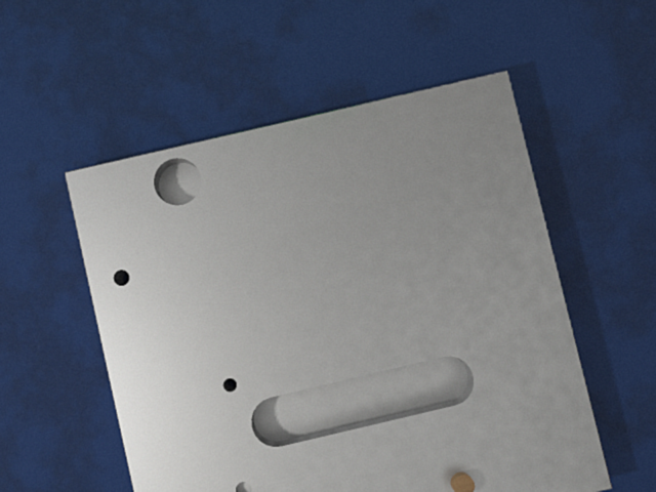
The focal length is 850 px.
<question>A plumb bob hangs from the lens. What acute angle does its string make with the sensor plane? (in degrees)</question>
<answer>86</answer>
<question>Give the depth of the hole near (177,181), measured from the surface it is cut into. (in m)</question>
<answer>0.013</answer>
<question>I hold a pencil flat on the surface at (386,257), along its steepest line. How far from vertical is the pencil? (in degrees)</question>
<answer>90</answer>
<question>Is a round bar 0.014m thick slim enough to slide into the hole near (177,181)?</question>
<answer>Yes.</answer>
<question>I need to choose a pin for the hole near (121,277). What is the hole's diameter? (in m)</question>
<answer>0.007</answer>
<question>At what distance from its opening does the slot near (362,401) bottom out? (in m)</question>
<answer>0.014</answer>
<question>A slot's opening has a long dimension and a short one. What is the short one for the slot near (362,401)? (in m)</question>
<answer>0.022</answer>
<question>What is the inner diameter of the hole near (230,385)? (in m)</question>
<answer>0.006</answer>
